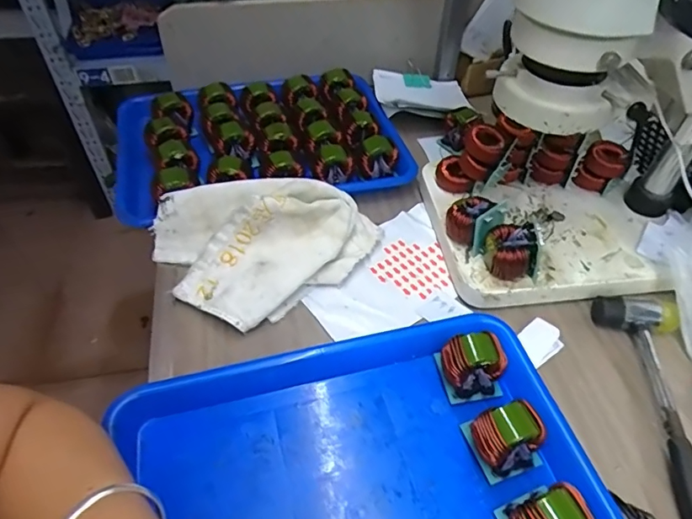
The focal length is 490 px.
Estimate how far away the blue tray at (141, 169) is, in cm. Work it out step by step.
Endpoints: (113, 185), (404, 141)
Real size ≈ 35.0 cm
Size in pixels = sqrt((404 - 113)^2 + (185 - 141)^2) = 294 px
Distance = focal length * real size / size in pixels = 490 * 35.0 / 294 = 58.3 cm
